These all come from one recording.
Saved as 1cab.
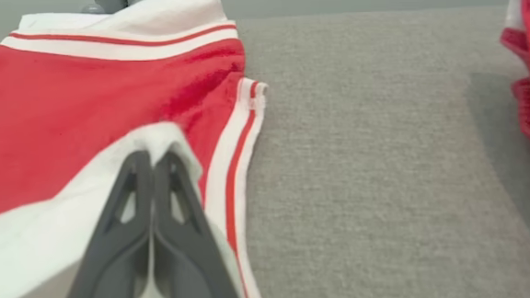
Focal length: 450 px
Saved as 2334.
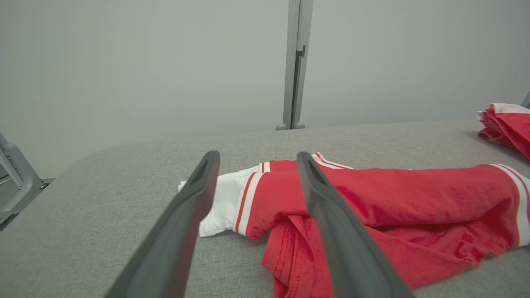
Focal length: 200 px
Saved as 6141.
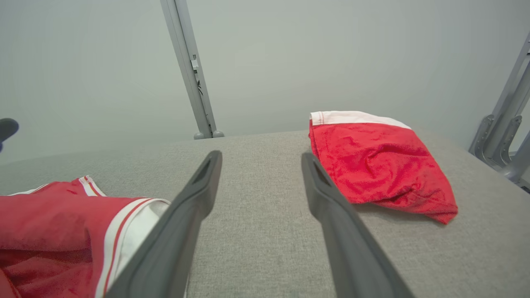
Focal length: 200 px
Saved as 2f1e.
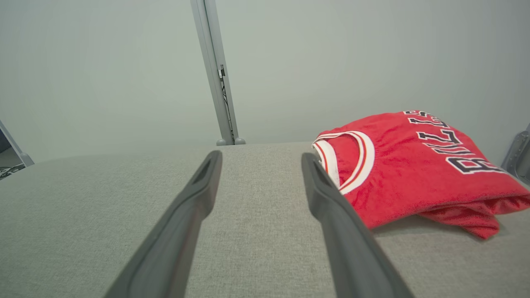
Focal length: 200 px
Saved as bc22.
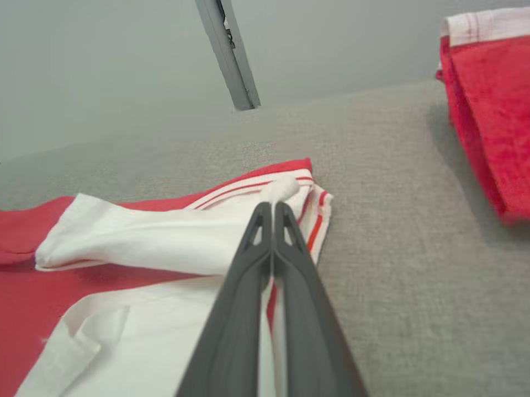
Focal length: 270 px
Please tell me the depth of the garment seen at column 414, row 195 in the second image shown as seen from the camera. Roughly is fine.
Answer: I'd say 21 centimeters.
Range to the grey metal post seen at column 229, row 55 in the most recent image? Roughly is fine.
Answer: Roughly 57 centimeters from the viewpoint.
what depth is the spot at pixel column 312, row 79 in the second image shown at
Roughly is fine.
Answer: Maybe 68 centimeters.
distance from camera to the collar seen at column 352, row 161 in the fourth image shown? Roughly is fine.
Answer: That's 27 centimeters.
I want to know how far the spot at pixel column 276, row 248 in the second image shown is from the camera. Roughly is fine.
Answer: Looks like 17 centimeters.
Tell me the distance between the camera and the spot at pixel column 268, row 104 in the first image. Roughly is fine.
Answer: Approximately 23 centimeters.
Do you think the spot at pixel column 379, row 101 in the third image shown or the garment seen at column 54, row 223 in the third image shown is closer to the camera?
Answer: Closer: the garment seen at column 54, row 223 in the third image shown
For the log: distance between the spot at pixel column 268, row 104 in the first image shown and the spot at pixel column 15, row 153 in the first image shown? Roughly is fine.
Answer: Best guess: 13 centimeters.
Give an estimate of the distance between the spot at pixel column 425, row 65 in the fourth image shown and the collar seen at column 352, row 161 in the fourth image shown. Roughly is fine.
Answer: roughly 52 centimeters
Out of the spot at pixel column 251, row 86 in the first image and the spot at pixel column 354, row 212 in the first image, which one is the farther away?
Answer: The spot at pixel column 251, row 86 in the first image, by depth.
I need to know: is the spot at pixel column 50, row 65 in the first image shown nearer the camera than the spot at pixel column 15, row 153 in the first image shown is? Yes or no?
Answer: No
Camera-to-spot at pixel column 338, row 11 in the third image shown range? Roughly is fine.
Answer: It's 53 centimeters away.
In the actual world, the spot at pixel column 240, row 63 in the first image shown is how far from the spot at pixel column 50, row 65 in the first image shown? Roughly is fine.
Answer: Close to 11 centimeters.
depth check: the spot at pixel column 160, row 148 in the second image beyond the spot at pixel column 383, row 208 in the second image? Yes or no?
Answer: Yes
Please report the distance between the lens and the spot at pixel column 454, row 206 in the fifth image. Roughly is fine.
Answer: Roughly 14 centimeters.
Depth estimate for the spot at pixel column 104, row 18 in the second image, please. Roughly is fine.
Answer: I'd estimate 53 centimeters.
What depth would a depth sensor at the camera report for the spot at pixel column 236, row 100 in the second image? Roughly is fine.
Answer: I'd say 69 centimeters.
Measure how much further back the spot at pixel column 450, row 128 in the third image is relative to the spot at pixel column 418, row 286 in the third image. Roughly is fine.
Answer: 53 centimeters more distance.
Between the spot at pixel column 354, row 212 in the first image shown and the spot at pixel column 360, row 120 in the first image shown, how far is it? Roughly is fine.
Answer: Straight line: 6 centimeters.
